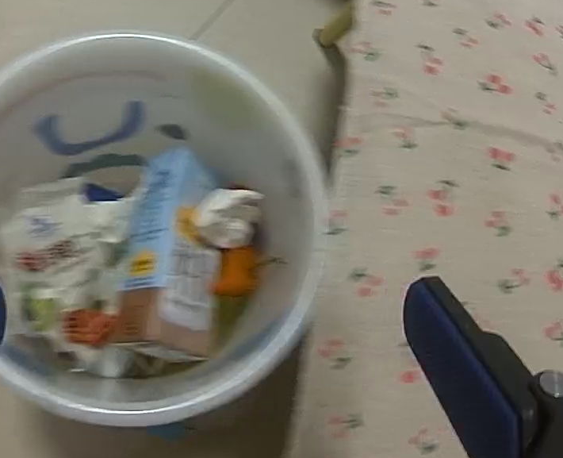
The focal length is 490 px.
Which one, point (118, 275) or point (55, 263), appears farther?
point (118, 275)

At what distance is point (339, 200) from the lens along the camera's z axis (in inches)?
8.79

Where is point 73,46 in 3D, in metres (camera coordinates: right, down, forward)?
(-0.101, -0.088, 0.212)

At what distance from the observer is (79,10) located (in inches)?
21.79

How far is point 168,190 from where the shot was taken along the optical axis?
10.58 inches

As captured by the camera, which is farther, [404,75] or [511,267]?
[404,75]

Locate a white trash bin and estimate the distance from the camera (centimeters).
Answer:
(288, 156), 23.8 centimeters

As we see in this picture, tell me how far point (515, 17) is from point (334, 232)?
188 mm

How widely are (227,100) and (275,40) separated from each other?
1.294ft

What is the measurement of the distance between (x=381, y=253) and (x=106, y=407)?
13.3 cm

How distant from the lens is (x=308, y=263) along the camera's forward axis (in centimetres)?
21.7

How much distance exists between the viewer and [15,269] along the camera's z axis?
21.1 centimetres

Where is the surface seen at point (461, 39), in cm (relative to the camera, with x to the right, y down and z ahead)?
(10.8, -10.4, 25.6)

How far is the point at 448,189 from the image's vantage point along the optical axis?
0.23 metres

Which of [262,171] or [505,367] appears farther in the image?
[262,171]

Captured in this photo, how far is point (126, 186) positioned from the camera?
0.37m

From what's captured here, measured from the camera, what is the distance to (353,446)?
193mm

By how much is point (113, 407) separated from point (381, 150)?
16.6 centimetres
